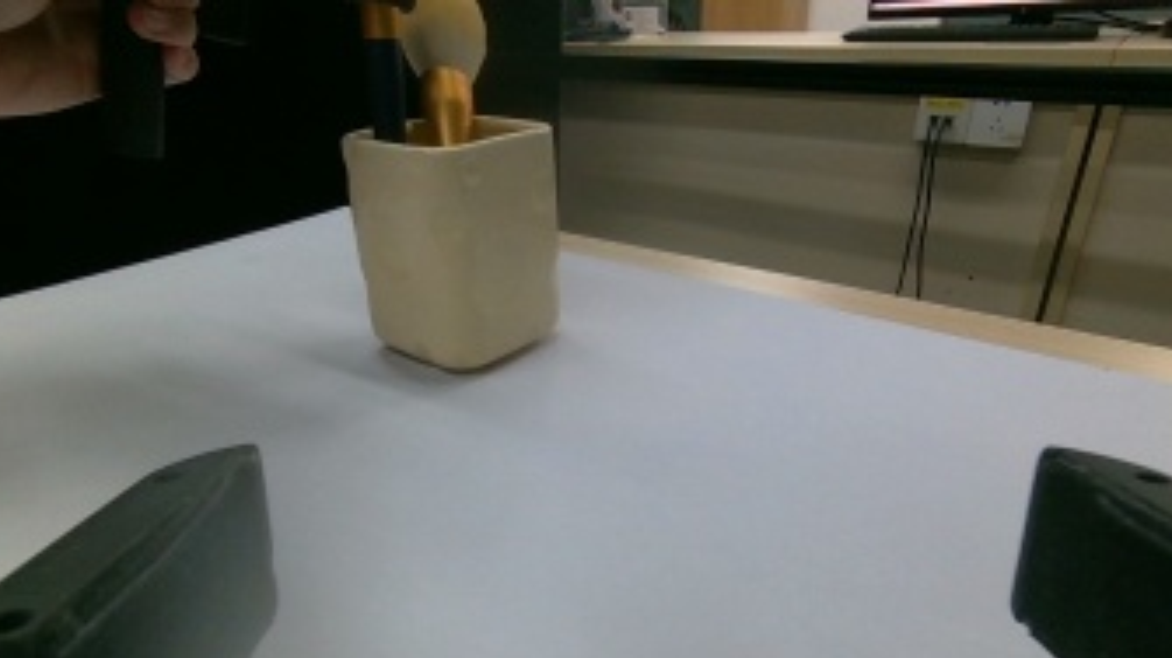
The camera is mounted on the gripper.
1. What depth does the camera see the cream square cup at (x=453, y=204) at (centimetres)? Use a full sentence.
The depth of the cream square cup at (x=453, y=204) is 33.2 centimetres.
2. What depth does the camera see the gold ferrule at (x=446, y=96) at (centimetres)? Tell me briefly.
The depth of the gold ferrule at (x=446, y=96) is 37.8 centimetres.
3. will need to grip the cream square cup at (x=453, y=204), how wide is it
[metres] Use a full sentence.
To fit around the cream square cup at (x=453, y=204), the fingers should spread 0.097 metres.
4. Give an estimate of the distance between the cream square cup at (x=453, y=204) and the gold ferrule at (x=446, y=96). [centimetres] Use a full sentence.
The direct distance between the cream square cup at (x=453, y=204) and the gold ferrule at (x=446, y=96) works out to 8.2 centimetres.
